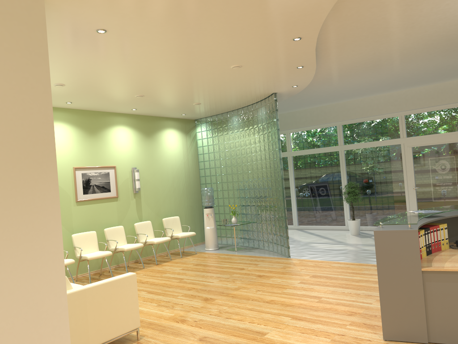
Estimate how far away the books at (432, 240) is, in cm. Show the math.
Edge pixels: (427, 224), (433, 252)
Actual size ≈ 32.5 cm
Size in the image = √((433 − 427)² + (252 − 224)²) = 29 px
Focal length ≈ 400 px
Depth = focal length × actual size / size in the image = 400 × 32.5 / 29 = 448.3 cm
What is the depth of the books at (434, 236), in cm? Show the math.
Edge pixels: (435, 224), (435, 251)
Actual size ≈ 31.5 cm
Size in the image = 251 − 224 = 27 px
Depth = focal length × actual size / size in the image = 400 × 31.5 / 27 = 466.7 cm
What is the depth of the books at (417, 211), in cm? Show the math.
Edge pixels: (408, 211), (428, 211)
Actual size ≈ 23.1 cm
Size in the image = 428 − 408 = 20 px
Depth = focal length × actual size / size in the image = 400 × 23.1 / 20 = 462.0 cm
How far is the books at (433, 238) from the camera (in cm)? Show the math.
Edge pixels: (429, 224), (440, 250)
Actual size ≈ 32.3 cm
Size in the image = √((440 − 429)² + (250 − 224)²) = 28 px
Depth = focal length × actual size / size in the image = 400 × 32.3 / 28 = 461.4 cm
